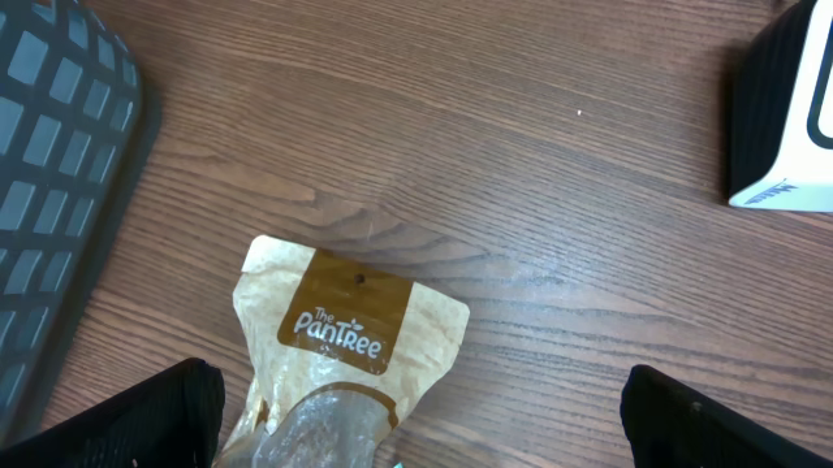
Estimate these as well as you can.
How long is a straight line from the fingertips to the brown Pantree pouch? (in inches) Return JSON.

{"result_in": 6.4}

